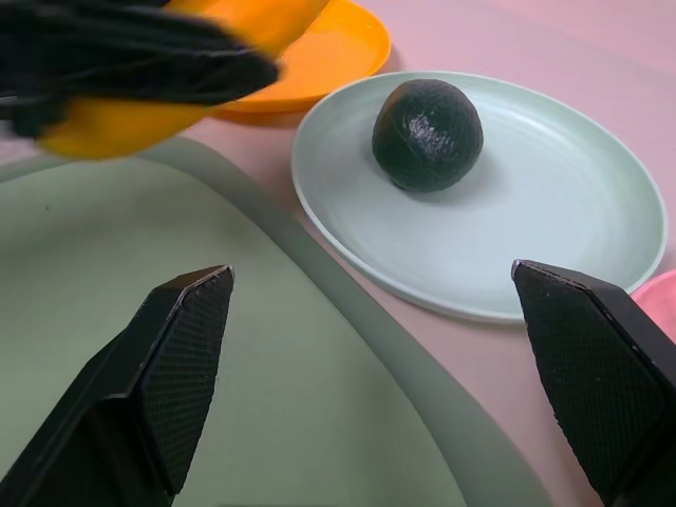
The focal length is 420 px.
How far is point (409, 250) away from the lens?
0.669 ft

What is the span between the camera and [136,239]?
0.677 feet

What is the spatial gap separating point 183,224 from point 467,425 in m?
0.161

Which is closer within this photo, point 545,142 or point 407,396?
point 407,396

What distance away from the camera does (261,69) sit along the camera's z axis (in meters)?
0.125

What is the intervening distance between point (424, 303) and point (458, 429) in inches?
2.01

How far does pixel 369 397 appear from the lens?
161 millimetres

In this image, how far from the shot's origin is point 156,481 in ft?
0.216

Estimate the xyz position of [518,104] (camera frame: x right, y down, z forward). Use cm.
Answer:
(12.5, -10.1, 27.9)

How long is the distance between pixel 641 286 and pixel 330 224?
0.460 ft

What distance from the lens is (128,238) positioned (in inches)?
8.12

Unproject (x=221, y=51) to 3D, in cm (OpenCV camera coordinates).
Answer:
(-3.1, -5.6, 11.4)

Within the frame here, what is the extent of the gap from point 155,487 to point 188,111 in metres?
0.104

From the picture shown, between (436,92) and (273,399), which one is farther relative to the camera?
(436,92)

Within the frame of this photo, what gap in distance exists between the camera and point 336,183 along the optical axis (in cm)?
23.0

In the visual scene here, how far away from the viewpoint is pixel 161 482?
6.6 centimetres

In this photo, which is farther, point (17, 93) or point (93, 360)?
point (17, 93)

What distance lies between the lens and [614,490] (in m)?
0.066

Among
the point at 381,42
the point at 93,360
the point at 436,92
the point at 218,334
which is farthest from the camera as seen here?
the point at 381,42

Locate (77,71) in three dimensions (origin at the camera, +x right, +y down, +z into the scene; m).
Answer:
(-0.066, -0.047, 0.106)

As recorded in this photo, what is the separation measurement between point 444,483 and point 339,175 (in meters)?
0.157

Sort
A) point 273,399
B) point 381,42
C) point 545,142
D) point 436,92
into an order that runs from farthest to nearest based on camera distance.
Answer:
point 381,42 → point 545,142 → point 436,92 → point 273,399

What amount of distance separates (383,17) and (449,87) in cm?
23.2
